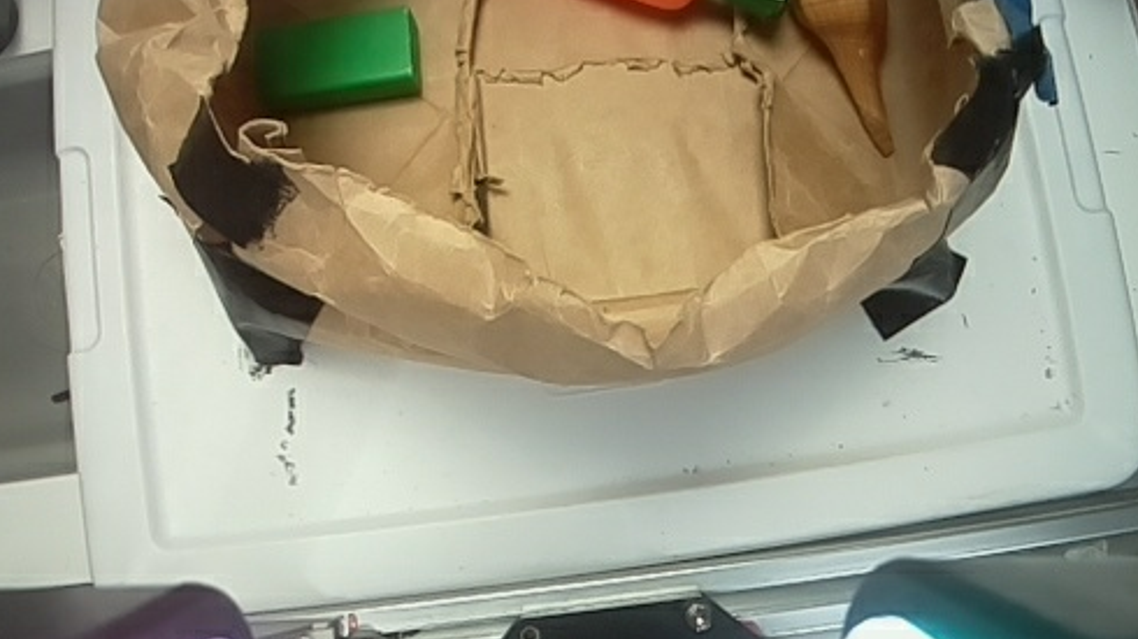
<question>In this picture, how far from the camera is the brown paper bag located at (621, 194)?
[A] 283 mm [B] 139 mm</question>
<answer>[A]</answer>
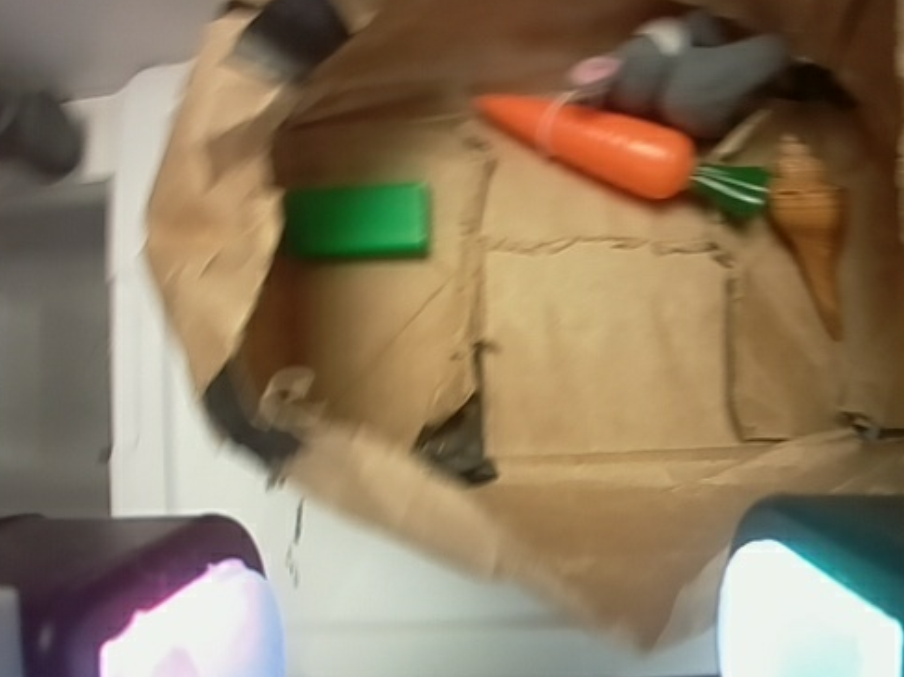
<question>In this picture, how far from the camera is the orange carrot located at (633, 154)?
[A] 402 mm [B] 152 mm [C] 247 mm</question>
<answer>[C]</answer>
